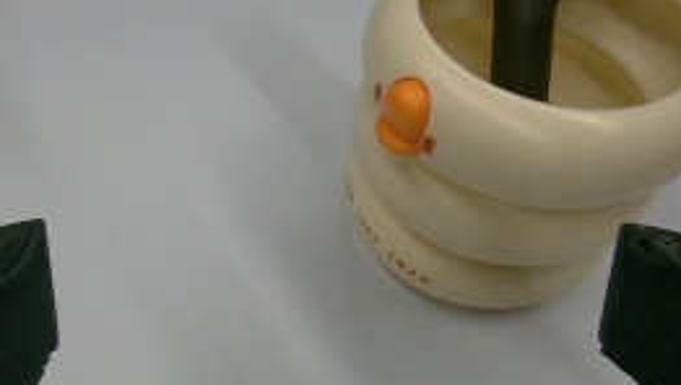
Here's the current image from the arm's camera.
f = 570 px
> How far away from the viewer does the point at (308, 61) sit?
0.295 m
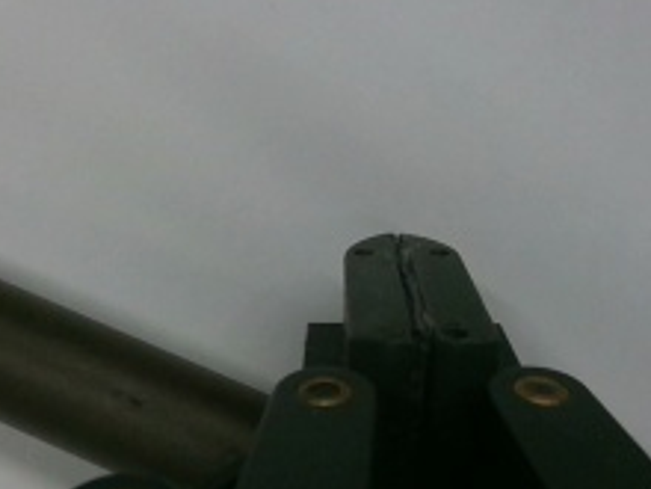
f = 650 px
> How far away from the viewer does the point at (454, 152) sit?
0.130 m
